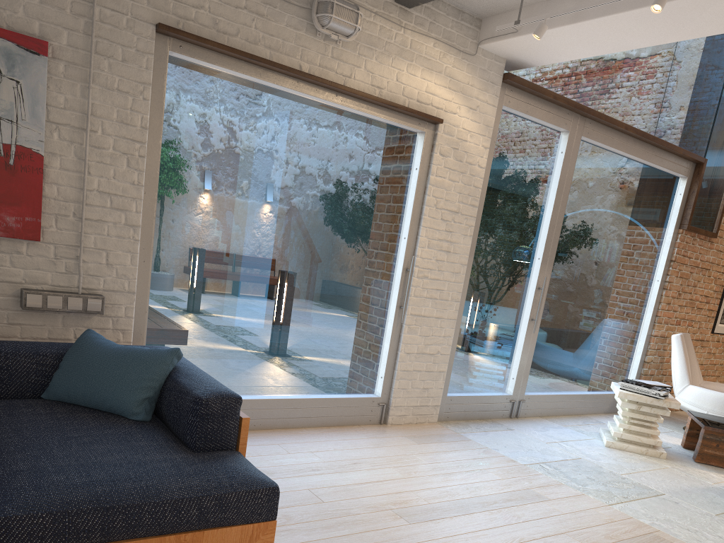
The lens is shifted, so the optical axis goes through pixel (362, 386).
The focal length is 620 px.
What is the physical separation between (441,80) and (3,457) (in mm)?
3694

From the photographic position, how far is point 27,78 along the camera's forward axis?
297 cm

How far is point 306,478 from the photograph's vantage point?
3.58 meters

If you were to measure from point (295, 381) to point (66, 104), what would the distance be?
2167 millimetres

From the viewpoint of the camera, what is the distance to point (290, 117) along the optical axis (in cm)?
389

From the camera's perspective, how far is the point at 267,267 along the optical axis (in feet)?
13.4

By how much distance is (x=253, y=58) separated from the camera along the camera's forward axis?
3530mm

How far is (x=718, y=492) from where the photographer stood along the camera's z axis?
4.56m

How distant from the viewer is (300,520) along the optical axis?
303 centimetres

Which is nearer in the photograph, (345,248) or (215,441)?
(215,441)

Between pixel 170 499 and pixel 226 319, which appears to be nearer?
pixel 170 499

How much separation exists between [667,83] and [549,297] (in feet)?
10.0

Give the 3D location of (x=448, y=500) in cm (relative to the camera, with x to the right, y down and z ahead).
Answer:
(50, 67, 358)

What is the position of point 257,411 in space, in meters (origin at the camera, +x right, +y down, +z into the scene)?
(-0.72, 0.18, 4.26)

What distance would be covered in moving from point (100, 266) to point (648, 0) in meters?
3.36

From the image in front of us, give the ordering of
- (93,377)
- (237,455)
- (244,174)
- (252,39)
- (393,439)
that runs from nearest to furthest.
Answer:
(237,455)
(93,377)
(252,39)
(244,174)
(393,439)

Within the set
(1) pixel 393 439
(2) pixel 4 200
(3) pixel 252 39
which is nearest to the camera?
(2) pixel 4 200

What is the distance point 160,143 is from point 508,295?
3.20 meters

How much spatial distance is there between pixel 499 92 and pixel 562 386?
9.55ft

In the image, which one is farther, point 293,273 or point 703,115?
point 703,115

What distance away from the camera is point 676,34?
12.1ft

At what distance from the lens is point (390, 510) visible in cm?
331

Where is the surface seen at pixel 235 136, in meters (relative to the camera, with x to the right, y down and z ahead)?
(-0.77, -1.51, 3.73)
